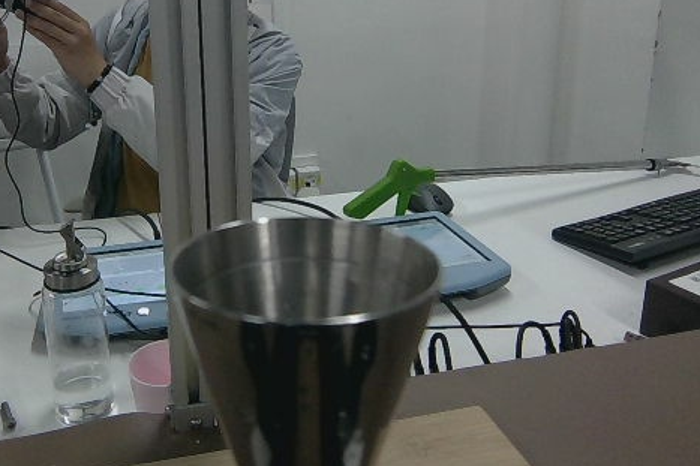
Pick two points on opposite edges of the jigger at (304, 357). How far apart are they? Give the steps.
Actual size ≈ 4.3 cm
Edge pixels: (198, 357), (412, 357)
Size in the image = 412 - 198 = 214 px
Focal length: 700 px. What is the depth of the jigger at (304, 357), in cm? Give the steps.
Distance from the camera = focal length × actual size / size in the image = 700 × 4.3 / 214 = 14.1 cm
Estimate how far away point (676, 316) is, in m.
0.76
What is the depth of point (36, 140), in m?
1.33
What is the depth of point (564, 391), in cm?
55.4
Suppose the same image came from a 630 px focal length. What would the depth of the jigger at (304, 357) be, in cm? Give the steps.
Distance from the camera = focal length × actual size / size in the image = 630 × 4.3 / 214 = 12.7 cm
